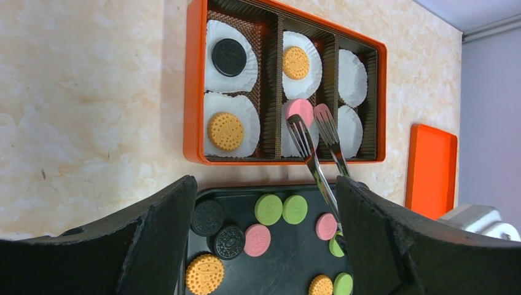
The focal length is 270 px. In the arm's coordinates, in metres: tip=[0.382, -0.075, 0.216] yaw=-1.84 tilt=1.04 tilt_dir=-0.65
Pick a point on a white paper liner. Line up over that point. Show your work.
White paper liner: at (219, 83)
Going straight down, the gripper lands at: (175, 172)
Error right in the picture: about 0.048 m
Error up in the picture: about 0.111 m
Picture right, in the arm's axes = (cos(yaw), sin(yaw)) = (cos(-1.84), sin(-1.84)) = (-0.266, -0.964)
Picture up, in the arm's axes = (-sin(yaw), cos(yaw)) = (0.964, -0.266)
Move = error right * picture right + error up * picture up = 0.048 * (-0.266, -0.964) + 0.111 * (0.964, -0.266) = (0.094, -0.076) m
New position = tip + move = (0.382, -0.075) + (0.094, -0.076) = (0.476, -0.151) m
Length of the move = sqrt(0.094^2 + (-0.076)^2) = 0.121 m
Lined up to begin with (within 0.02 m)? 0.121 >= 0.02, so no
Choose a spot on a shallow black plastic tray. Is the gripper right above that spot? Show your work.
Shallow black plastic tray: at (279, 273)
Going straight down, the gripper lands at: (175, 172)
Error right in the picture: about 0.158 m
Error up in the picture: about -0.155 m
Picture right, in the arm's axes = (cos(yaw), sin(yaw)) = (cos(-1.84), sin(-1.84)) = (-0.266, -0.964)
Picture up, in the arm's axes = (-sin(yaw), cos(yaw)) = (0.964, -0.266)
Move = error right * picture right + error up * picture up = 0.158 * (-0.266, -0.964) + (-0.155) * (0.964, -0.266) = (-0.191, -0.111) m
New position = tip + move = (0.382, -0.075) + (-0.191, -0.111) = (0.191, -0.186) m
Length of the move = sqrt((-0.191)^2 + (-0.111)^2) = 0.221 m
Lined up (within 0.02 m)? 0.221 >= 0.02, so no
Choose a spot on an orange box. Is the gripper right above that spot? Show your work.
Orange box: at (265, 16)
Going straight down, the gripper lands at: (175, 172)
Error right in the picture: about 0.100 m
Error up in the picture: about 0.202 m
Picture right, in the arm's axes = (cos(yaw), sin(yaw)) = (cos(-1.84), sin(-1.84)) = (-0.266, -0.964)
Picture up, in the arm's axes = (-sin(yaw), cos(yaw)) = (0.964, -0.266)
Move = error right * picture right + error up * picture up = 0.100 * (-0.266, -0.964) + 0.202 * (0.964, -0.266) = (0.168, -0.150) m
New position = tip + move = (0.382, -0.075) + (0.168, -0.150) = (0.550, -0.225) m
Length of the move = sqrt(0.168^2 + (-0.150)^2) = 0.225 m
Lined up (within 0.02 m)? 0.225 >= 0.02, so no
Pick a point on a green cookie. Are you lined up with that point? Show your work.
Green cookie: at (268, 205)
Going straight down, the gripper lands at: (175, 172)
Error right in the picture: about 0.130 m
Error up in the picture: about -0.049 m
Picture right, in the arm's axes = (cos(yaw), sin(yaw)) = (cos(-1.84), sin(-1.84)) = (-0.266, -0.964)
Picture up, in the arm's axes = (-sin(yaw), cos(yaw)) = (0.964, -0.266)
Move = error right * picture right + error up * picture up = 0.130 * (-0.266, -0.964) + (-0.049) * (0.964, -0.266) = (-0.082, -0.112) m
New position = tip + move = (0.382, -0.075) + (-0.082, -0.112) = (0.300, -0.187) m
Length of the move = sqrt((-0.082)^2 + (-0.112)^2) = 0.139 m
Lined up (within 0.02 m)? 0.139 >= 0.02, so no
